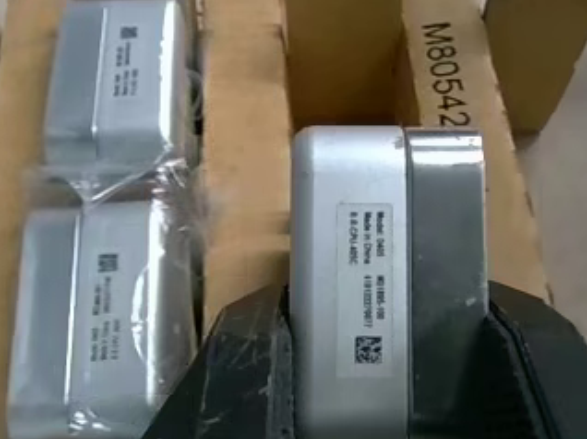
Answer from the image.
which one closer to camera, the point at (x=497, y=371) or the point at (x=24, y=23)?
the point at (x=497, y=371)
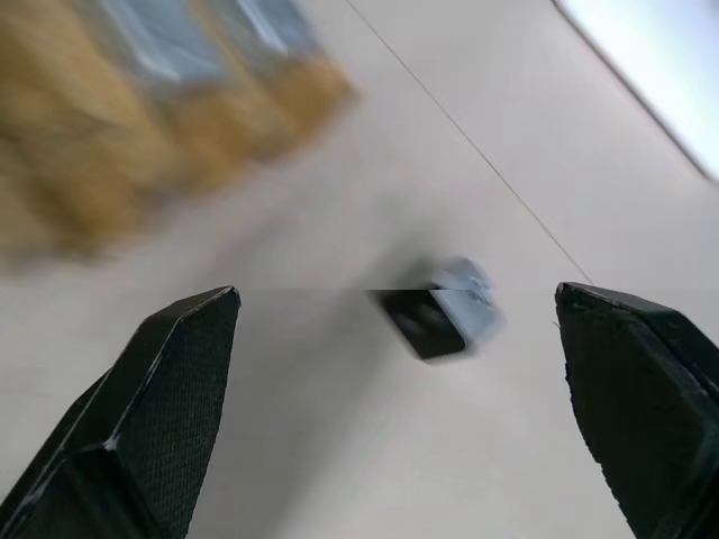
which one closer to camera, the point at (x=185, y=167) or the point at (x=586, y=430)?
the point at (x=586, y=430)
